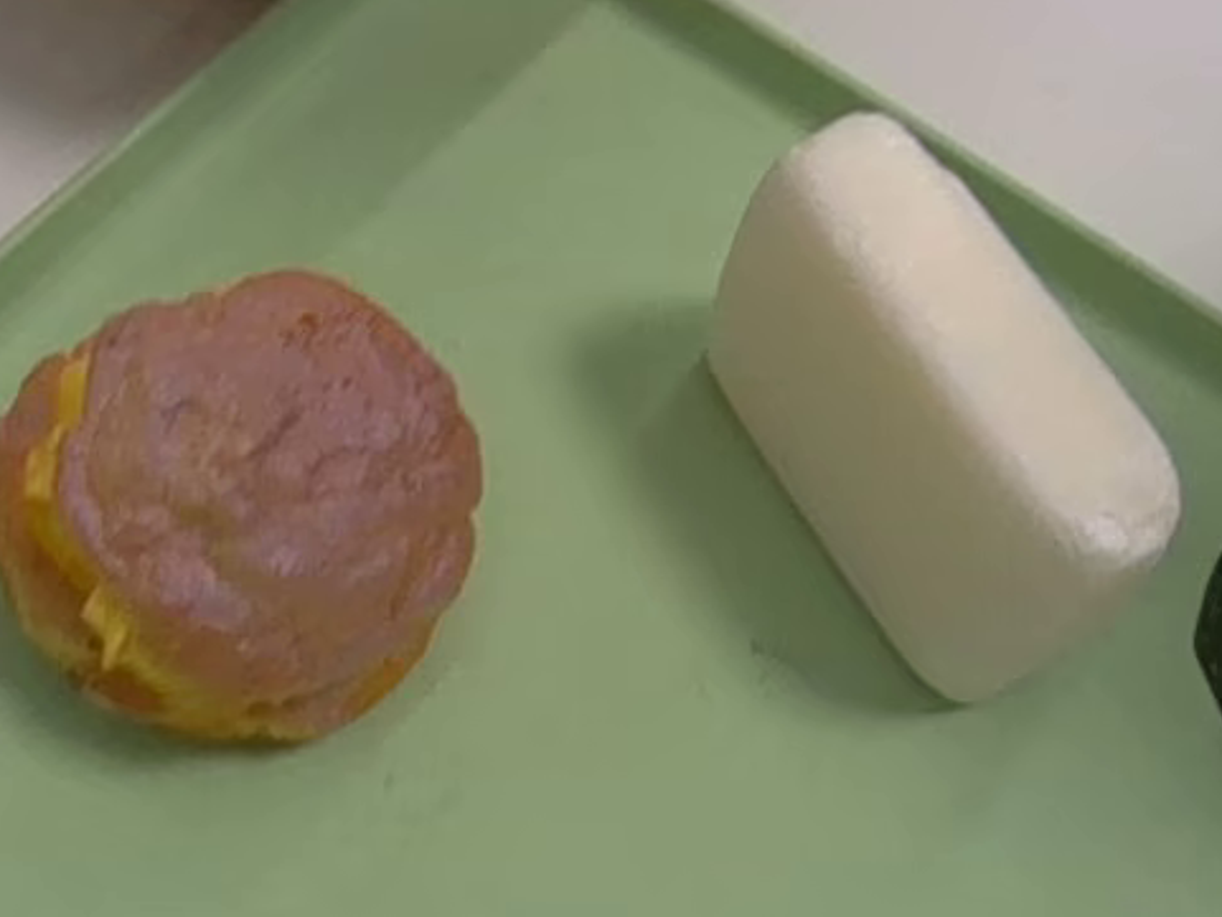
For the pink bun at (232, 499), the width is 0.077 metres.
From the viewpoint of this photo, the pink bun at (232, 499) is 0.229 metres away.
